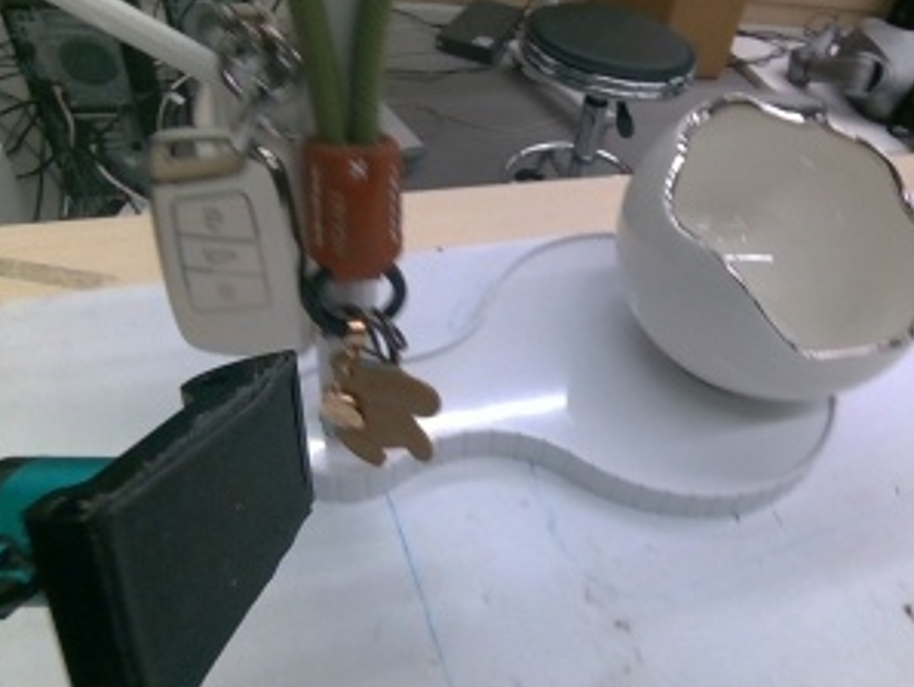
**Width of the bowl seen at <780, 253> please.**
Around 124 mm

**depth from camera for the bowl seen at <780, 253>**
Around 322 mm

